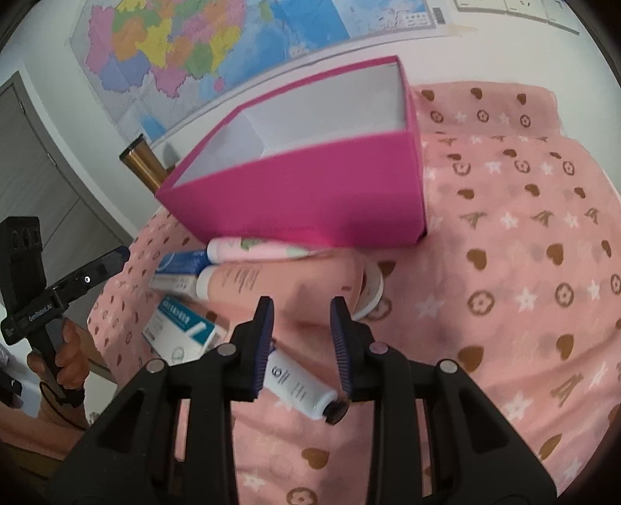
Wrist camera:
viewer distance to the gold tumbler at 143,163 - 18.7 inches
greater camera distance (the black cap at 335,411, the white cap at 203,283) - the white cap
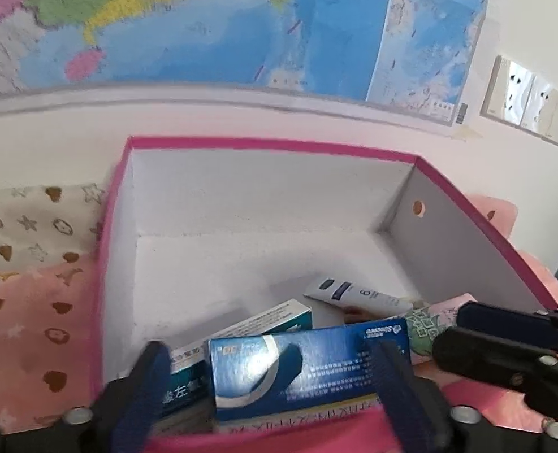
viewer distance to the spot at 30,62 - 9.0 inches
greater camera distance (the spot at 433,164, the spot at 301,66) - the spot at 433,164
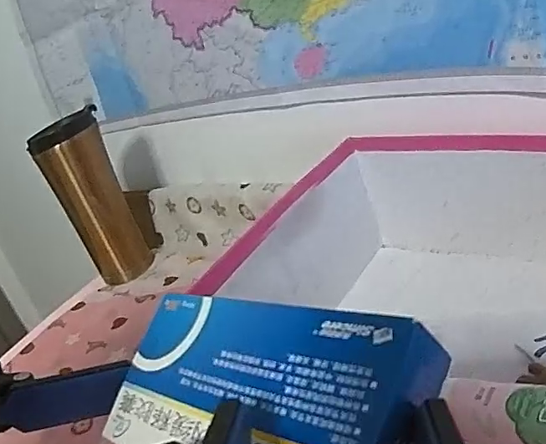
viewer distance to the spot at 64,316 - 21.1 inches
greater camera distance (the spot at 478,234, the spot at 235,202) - the spot at 235,202
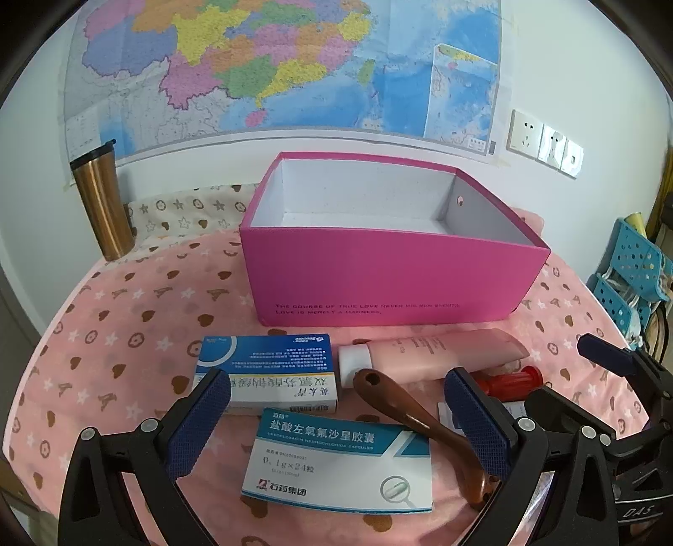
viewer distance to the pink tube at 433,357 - 7.3 inches
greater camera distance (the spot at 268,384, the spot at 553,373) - the spot at 553,373
